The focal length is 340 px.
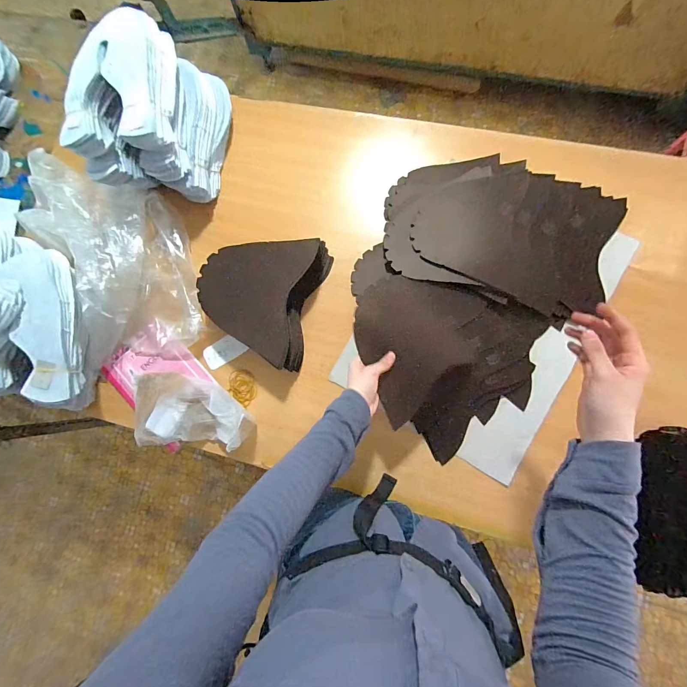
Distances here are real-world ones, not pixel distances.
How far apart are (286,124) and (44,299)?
0.593 meters

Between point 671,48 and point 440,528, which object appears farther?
point 671,48

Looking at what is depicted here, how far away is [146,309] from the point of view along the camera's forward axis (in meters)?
0.697

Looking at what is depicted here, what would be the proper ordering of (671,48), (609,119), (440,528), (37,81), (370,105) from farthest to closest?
(370,105) → (609,119) → (671,48) → (37,81) → (440,528)

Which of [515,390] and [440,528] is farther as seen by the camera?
[515,390]

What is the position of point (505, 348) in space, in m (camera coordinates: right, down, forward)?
(0.307, 0.010, 0.650)

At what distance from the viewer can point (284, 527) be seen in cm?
38.5

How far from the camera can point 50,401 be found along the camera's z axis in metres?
0.587

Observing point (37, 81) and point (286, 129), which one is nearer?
point (286, 129)

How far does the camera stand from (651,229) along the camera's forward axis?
0.794 m

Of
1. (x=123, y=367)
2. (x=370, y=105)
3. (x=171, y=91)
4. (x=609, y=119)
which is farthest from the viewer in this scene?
(x=370, y=105)

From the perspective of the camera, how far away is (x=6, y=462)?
137.7 centimetres

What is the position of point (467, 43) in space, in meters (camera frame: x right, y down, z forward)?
(0.439, -1.068, 1.222)

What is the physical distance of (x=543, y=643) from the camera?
34.8 centimetres

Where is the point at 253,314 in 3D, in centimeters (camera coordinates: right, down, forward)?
(-17.5, -5.6, 64.7)

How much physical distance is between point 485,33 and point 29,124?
4.653 ft

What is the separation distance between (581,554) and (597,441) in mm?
119

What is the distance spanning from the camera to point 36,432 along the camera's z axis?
3.010 feet

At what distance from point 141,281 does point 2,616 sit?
1.758 m

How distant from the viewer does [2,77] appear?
2.587 feet

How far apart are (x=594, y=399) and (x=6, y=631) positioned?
2268 millimetres

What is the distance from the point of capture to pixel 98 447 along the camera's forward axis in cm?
138.9

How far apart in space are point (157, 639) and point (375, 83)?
5.833 feet
